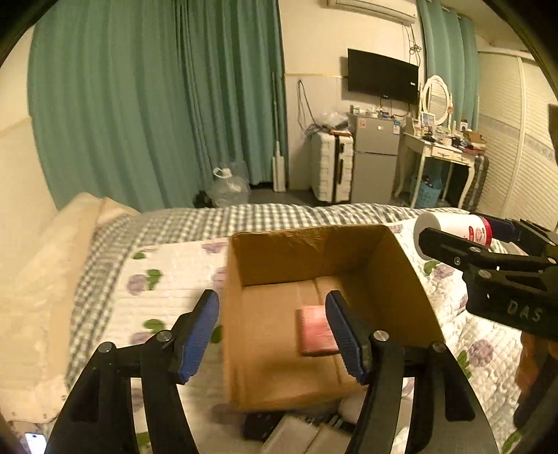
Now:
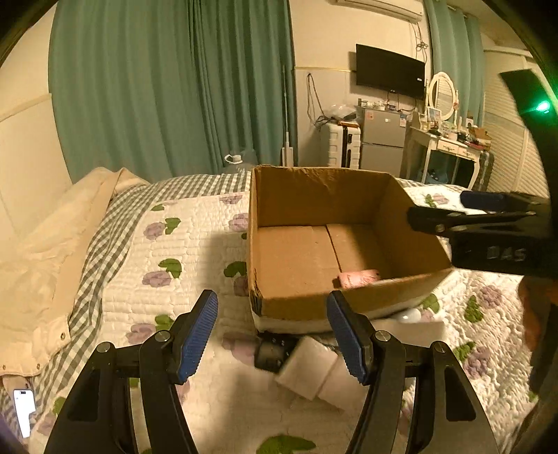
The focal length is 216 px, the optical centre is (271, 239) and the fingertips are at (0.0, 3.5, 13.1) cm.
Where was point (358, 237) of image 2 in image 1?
[348, 290]
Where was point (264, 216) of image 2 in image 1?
[246, 276]
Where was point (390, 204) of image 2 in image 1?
[382, 259]
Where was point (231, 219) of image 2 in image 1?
[214, 274]
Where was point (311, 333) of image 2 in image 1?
[294, 411]
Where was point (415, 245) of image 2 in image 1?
[407, 302]
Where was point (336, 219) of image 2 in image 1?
[325, 272]
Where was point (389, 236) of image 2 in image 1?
[380, 291]
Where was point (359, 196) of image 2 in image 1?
[349, 250]
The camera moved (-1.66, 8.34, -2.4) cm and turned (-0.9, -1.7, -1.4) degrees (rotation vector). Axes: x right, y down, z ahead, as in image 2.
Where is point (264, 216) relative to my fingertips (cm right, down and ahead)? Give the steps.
Same point in image 1: (246, 276)
Lens distortion: small
With the camera's turn undone = (246, 276) rotated by (0.9, 1.7, 1.4) degrees = (252, 272)
Disparity in y = 272 - 216 = 56 px
Pixels from centre = 272 - 239 = 33 px
Depth = (focal length * move down - pixels from centre * move ahead) / disparity = (216 * 8.34 - 33 * (-2.4)) / 56 = (1801.44 - (-79.2)) / 56 = 1880.64 / 56 = 33.6 cm
Right of the camera = (x - centre x) * depth / focal length = (264 - 271) * 33.6 / 216 = -1.1 cm
Down from the camera = (y - centre y) * depth / focal length = (216 - 239) * 33.6 / 216 = -3.6 cm
From the fingertips = (right, down, depth) - fingertips = (-1.1, -3.6, 33.6) - (0.0, 3.5, 13.1) = (-1.1, -7.1, 20.5) cm
Would closing now pinch that exact spot? no
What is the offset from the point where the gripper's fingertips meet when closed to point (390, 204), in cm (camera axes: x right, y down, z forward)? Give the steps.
Same point in image 1: (382, 259)
Lens distortion: too large to triangulate
Depth by eye: about 30.1 cm
Right of the camera: about 18.9 cm
Down from the camera: about -5.5 cm
From the fingertips = (right, down, depth) - fingertips = (18.9, -5.5, 30.1) - (0.0, 3.5, 13.1) = (18.9, -9.0, 17.0) cm
Would closing now pinch that exact spot? no
